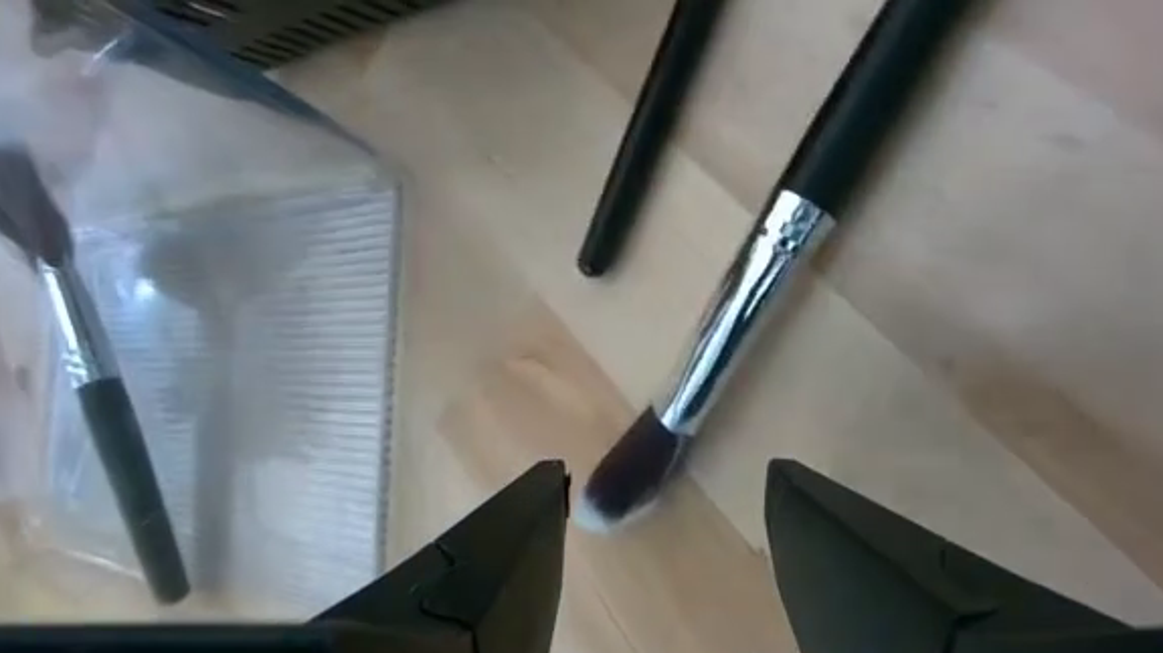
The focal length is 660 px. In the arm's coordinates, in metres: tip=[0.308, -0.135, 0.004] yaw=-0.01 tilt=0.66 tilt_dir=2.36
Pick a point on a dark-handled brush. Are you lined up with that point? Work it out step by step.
Dark-handled brush: at (882, 71)
Spot straight below the gripper: (714, 476)
Offset right in the image ≈ 0.035 m
Offset up in the image ≈ 0.069 m
Image right, in the arm's axes = (cos(yaw), sin(yaw)) = (cos(-0.01), sin(-0.01)) = (1.000, -0.010)
Image up, in the arm's axes = (-sin(yaw), cos(yaw)) = (0.010, 1.000)
Move = offset right × image right + offset up × image up = 0.035 × (1.000, -0.010) + 0.069 × (0.010, 1.000) = (0.036, 0.069) m
Goal = tip + move = (0.308, -0.135) + (0.036, 0.069) = (0.344, -0.066) m
Length of the move = √(0.036² + 0.069²) = 0.078 m
Lined up (within 0.02 m)? 0.078 ≥ 0.02, so no
